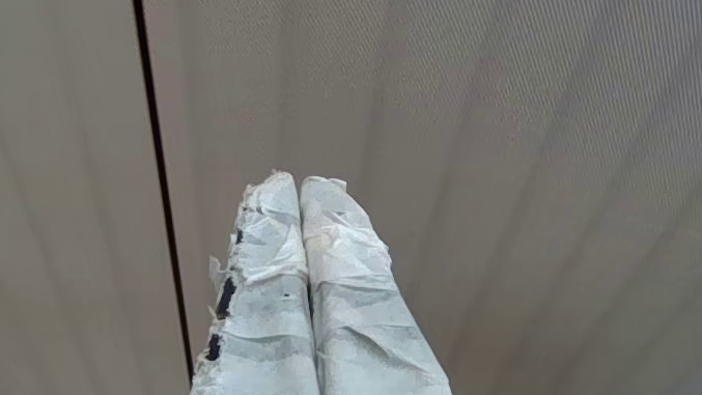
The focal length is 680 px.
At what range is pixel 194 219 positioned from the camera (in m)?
0.387

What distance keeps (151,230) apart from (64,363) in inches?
7.88

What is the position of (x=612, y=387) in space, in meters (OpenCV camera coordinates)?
(0.204, 0.151, 0.557)

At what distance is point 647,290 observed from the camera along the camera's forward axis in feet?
1.505

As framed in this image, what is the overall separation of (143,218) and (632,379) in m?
0.398

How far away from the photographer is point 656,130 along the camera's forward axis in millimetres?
356

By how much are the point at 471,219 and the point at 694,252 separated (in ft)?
0.456

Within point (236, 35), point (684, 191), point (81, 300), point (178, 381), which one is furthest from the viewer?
point (178, 381)

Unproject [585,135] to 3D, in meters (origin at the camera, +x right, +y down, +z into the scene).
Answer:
(0.114, -0.030, 0.356)

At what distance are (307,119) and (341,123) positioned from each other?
0.057 feet

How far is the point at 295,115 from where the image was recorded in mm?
335

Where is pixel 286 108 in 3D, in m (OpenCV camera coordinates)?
(-0.032, -0.043, 0.331)

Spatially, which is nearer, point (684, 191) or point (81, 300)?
point (684, 191)

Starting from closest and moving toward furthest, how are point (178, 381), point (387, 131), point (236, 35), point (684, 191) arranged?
1. point (236, 35)
2. point (387, 131)
3. point (684, 191)
4. point (178, 381)

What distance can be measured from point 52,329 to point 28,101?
0.223m

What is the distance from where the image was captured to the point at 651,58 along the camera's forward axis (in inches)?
12.76

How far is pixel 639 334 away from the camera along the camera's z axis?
0.500 metres

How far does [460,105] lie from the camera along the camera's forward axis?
1.103 ft

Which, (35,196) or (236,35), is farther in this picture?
(35,196)

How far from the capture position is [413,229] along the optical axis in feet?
1.321

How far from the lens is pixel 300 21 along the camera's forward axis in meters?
0.296

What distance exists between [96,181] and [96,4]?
112 mm

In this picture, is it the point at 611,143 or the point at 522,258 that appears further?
the point at 522,258
